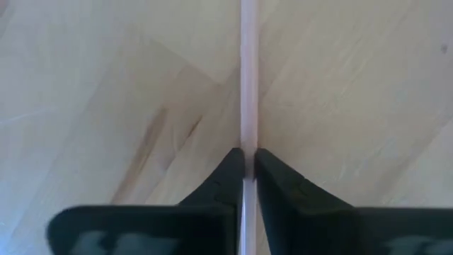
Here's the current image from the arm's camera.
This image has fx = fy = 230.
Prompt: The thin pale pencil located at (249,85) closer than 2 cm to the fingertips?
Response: Nope

